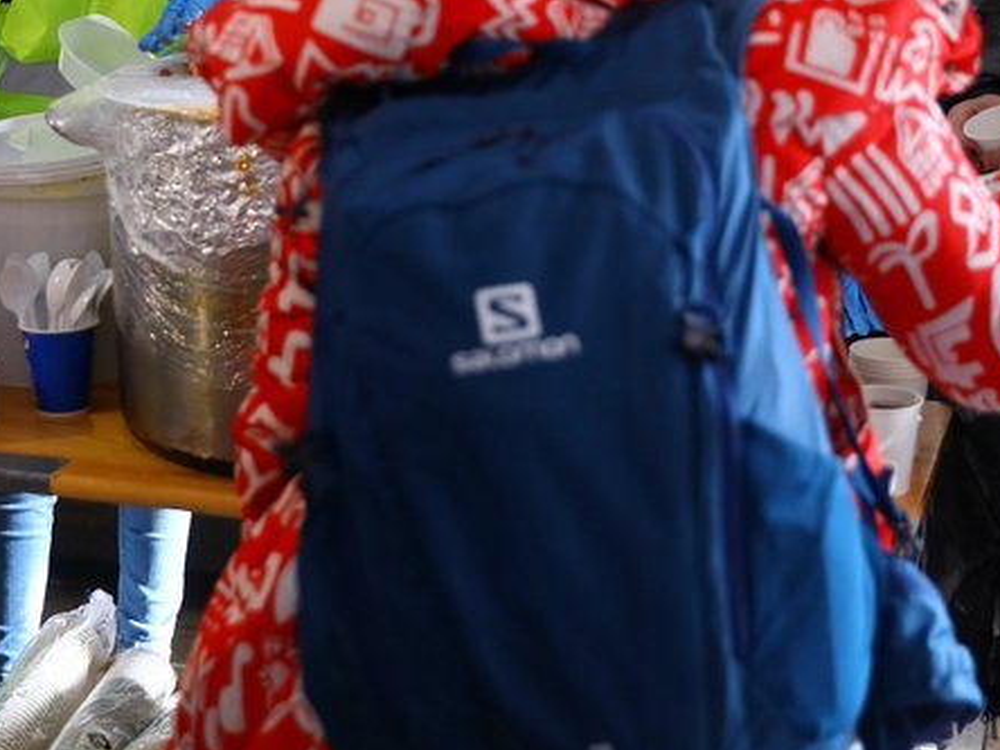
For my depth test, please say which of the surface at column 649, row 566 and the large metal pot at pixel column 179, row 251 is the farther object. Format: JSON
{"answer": "large metal pot at pixel column 179, row 251"}

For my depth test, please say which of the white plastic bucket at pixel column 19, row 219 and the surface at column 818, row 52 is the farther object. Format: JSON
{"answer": "white plastic bucket at pixel column 19, row 219"}

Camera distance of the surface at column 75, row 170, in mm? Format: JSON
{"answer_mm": 3016}

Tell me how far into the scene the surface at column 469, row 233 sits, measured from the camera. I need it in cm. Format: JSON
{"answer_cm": 207.6}

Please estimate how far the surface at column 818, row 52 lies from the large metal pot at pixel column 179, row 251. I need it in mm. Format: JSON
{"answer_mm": 888}

